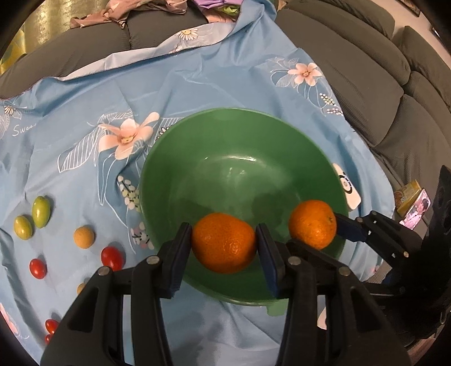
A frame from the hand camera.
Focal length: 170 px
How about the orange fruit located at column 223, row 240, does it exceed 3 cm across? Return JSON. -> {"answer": true}
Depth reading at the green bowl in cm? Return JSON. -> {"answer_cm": 24.0}
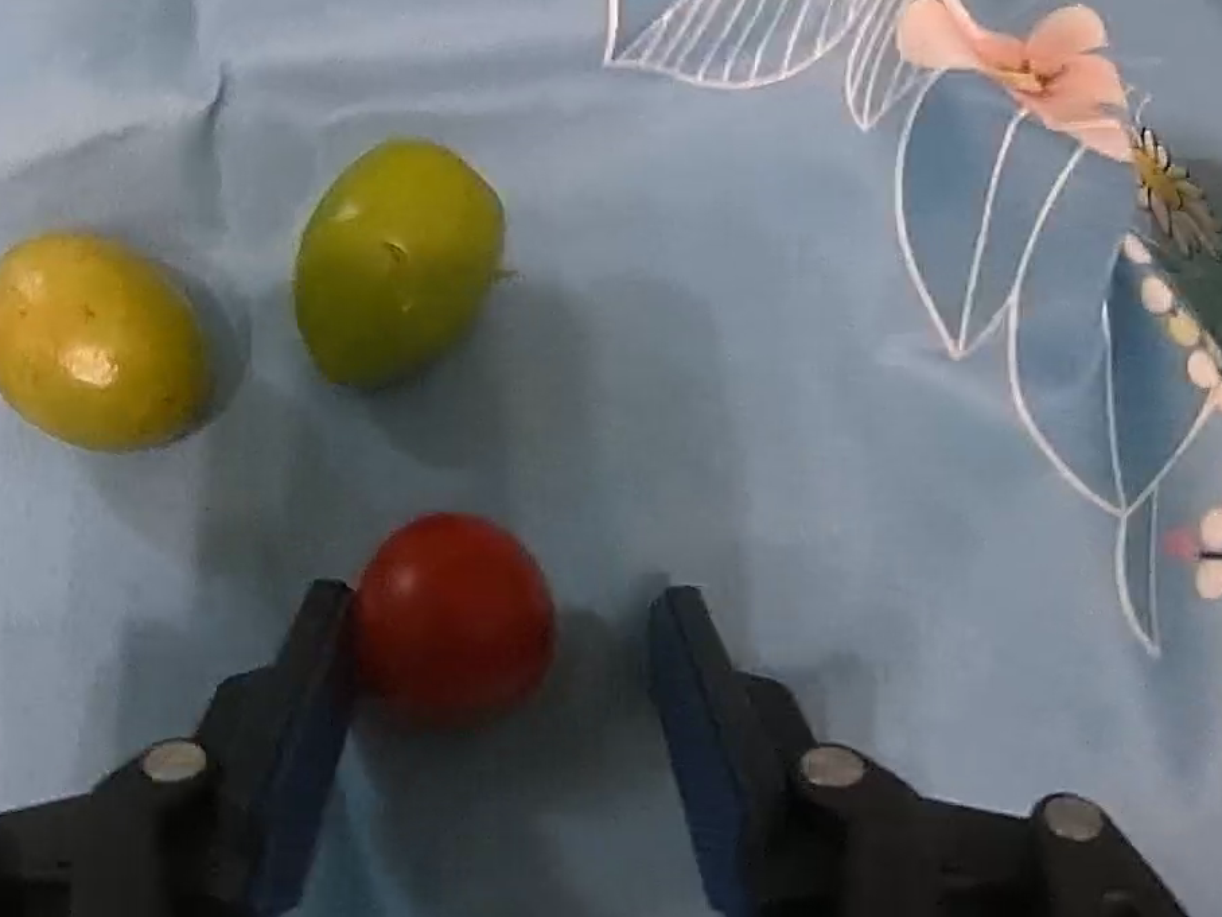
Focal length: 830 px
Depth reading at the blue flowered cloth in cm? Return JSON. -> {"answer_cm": 17.9}
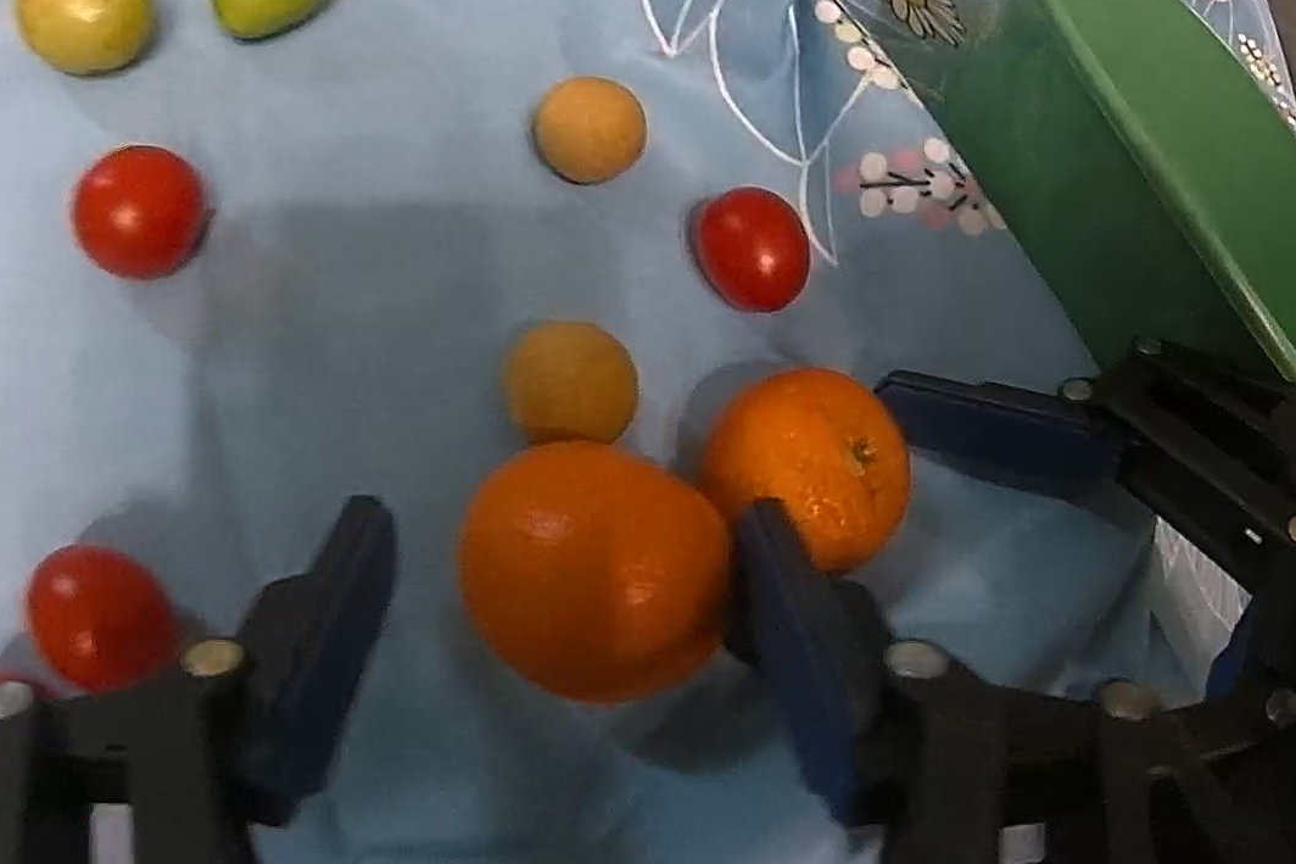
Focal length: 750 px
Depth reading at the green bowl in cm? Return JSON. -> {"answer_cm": 12.9}
